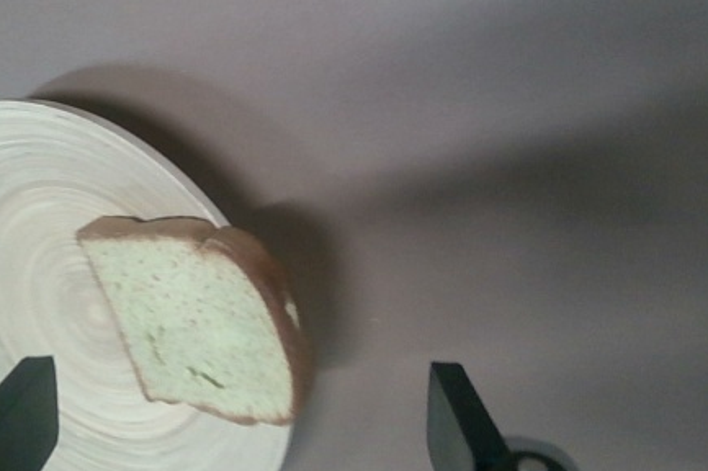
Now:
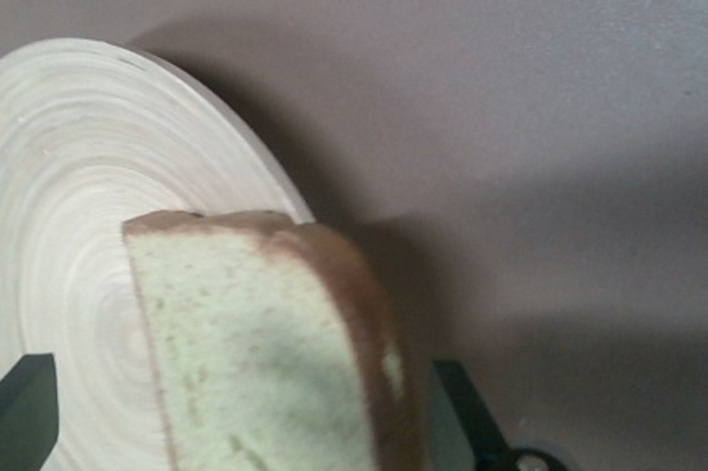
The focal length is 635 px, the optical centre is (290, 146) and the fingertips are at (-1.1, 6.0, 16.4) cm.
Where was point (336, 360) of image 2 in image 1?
[257, 312]
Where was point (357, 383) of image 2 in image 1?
[271, 324]
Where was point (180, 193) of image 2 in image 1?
[118, 204]
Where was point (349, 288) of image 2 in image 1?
[258, 268]
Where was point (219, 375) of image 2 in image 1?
[175, 329]
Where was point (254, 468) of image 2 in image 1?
[208, 384]
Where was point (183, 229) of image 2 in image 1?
[133, 237]
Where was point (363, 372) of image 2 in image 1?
[274, 317]
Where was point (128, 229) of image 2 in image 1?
[82, 237]
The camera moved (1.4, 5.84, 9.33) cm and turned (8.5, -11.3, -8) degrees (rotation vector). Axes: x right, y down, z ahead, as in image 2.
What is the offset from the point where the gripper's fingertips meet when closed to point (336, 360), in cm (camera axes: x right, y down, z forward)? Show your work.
In image 1: (257, 312)
Lens distortion: small
Without the rotation = (257, 312) rotated by (-8.5, 11.3, 8) degrees = (353, 421)
Parallax in y = 421 - 360 = 61 px
Pixels from centre = 421 - 146 = 275 px
Depth = (focal length * move down - pixels from centre * move ahead) / parallax = (635 * 5.84 - 275 * 9.33) / 61 = (3708.4 - 2565.75) / 61 = 1142.65 / 61 = 18.7 cm
Right of the camera = (x - centre x) * depth / focal length = (336 - 290) * 18.7 / 635 = 1.4 cm
Down from the camera = (y - centre y) * depth / focal length = (360 - 146) * 18.7 / 635 = 6.3 cm
From the fingertips = (right, down, depth) - fingertips = (1.4, 6.3, 18.7) - (-1.1, 6.0, 16.4) = (2.5, 0.3, 2.3) cm
Between the fingers? no
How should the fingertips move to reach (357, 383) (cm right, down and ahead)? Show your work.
In image 1: (271, 324)
Lens distortion: small
Without the rotation = (271, 324) rotated by (-8.5, 11.3, 8) degrees = (366, 437)
Parallax in y = 437 - 383 = 54 px
Pixels from centre = 437 - 146 = 291 px
Depth = (focal length * move down - pixels from centre * move ahead) / parallax = (635 * 5.84 - 291 * 9.33) / 54 = (3708.4 - 2715.03) / 54 = 993.37 / 54 = 18.4 cm
Right of the camera = (x - centre x) * depth / focal length = (357 - 290) * 18.4 / 635 = 1.9 cm
Down from the camera = (y - centre y) * depth / focal length = (383 - 146) * 18.4 / 635 = 6.9 cm
From the fingertips = (right, down, depth) - fingertips = (1.9, 6.9, 18.4) - (-1.1, 6.0, 16.4) = (3.0, 0.9, 2.0) cm
Between the fingers? no
